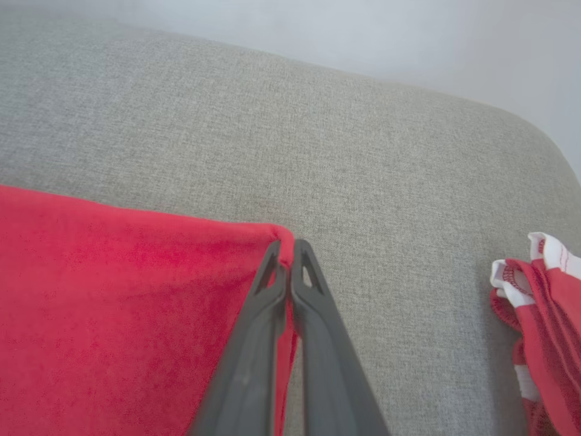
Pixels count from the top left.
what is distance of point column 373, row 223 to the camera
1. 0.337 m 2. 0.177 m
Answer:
2
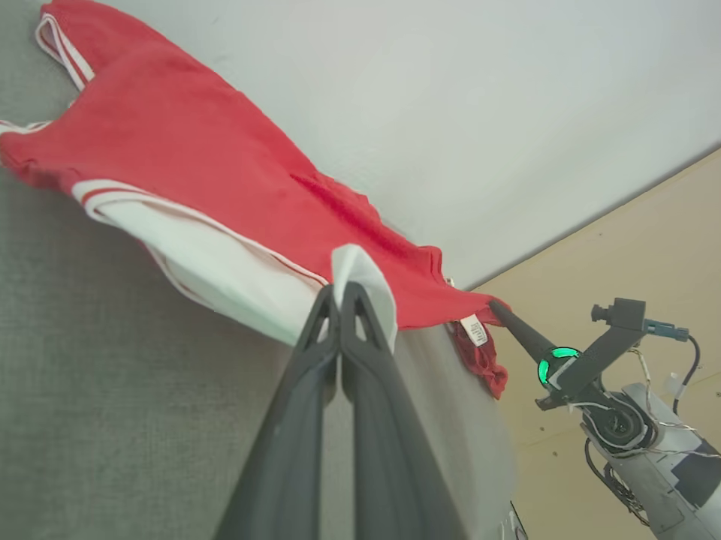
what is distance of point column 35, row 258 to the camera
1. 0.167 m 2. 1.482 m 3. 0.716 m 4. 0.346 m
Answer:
1
